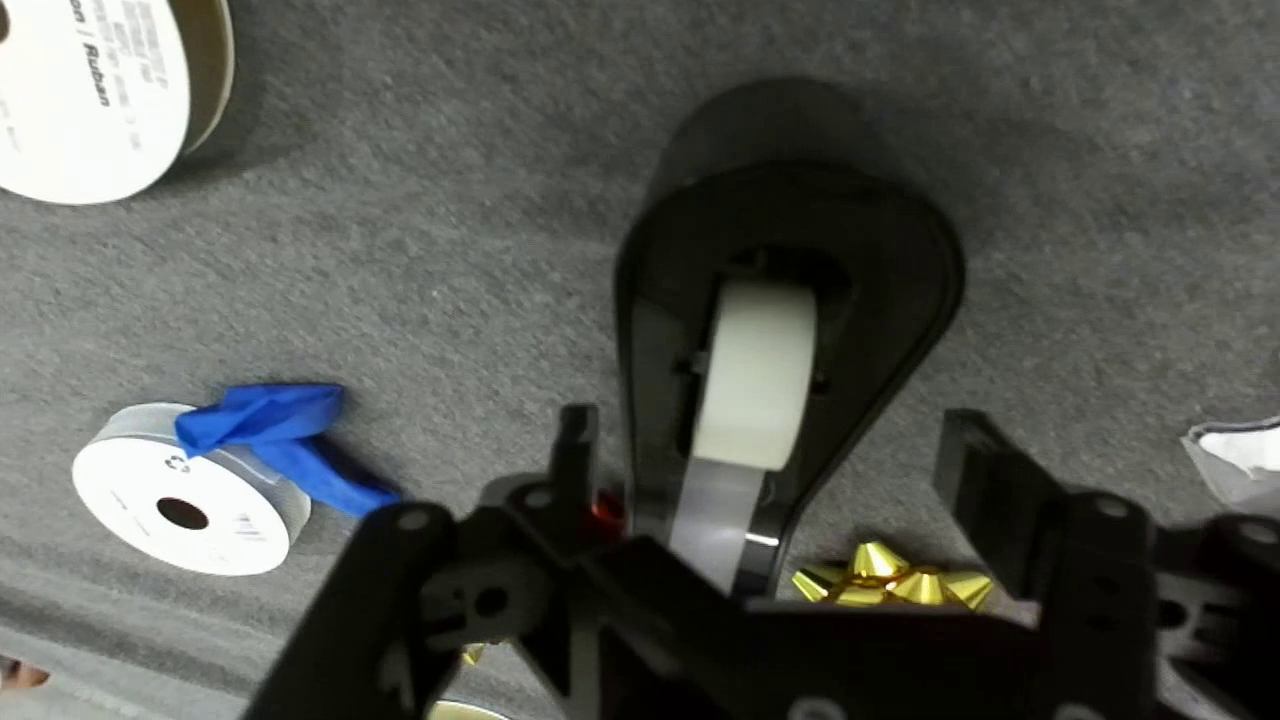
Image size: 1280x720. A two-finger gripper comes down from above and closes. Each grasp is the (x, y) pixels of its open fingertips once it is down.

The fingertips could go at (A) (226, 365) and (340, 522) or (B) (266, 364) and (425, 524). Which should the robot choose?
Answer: A

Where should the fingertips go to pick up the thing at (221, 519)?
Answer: [[163, 393], [314, 544]]

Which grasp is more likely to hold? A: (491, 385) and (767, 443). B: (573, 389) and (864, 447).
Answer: B

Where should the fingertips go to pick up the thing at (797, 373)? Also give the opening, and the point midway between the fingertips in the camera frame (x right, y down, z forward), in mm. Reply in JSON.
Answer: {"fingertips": [[575, 323], [898, 404]], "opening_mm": 83, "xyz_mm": [24, 0, 181]}

